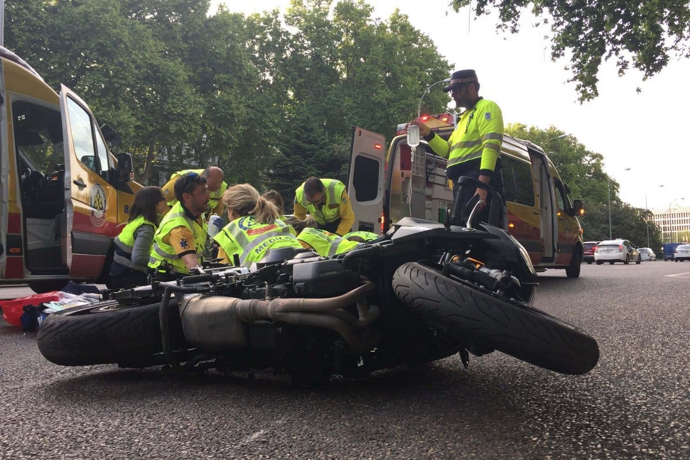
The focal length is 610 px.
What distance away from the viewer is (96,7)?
21.5 metres

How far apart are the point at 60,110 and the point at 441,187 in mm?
5819

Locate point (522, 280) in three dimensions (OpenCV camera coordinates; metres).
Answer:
(0.76, 0.22, 2.62)

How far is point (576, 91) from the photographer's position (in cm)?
1112

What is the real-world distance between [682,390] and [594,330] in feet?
6.55

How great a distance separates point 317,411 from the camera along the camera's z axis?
244 centimetres

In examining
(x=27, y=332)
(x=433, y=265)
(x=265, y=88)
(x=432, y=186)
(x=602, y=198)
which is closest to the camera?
(x=433, y=265)

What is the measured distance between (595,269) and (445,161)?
33.1 feet

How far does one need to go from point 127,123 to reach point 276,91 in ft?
57.6

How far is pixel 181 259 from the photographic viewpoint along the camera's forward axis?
14.3 ft

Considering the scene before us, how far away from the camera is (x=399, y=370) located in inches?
125

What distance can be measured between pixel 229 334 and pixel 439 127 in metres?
7.70

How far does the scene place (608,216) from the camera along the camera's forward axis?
208ft

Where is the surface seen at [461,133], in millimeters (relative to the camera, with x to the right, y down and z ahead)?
(903, -751, 4750)

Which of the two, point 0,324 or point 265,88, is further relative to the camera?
point 265,88

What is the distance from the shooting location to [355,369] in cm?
267

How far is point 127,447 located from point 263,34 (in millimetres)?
37962

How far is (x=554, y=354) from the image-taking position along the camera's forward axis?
6.57 ft

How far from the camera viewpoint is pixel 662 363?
321 cm

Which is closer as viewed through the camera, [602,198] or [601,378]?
[601,378]

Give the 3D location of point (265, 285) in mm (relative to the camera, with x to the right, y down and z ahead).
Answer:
(-365, 254, 2807)

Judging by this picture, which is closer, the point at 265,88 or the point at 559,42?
the point at 559,42

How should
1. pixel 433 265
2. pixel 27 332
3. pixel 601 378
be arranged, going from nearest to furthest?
1. pixel 433 265
2. pixel 601 378
3. pixel 27 332
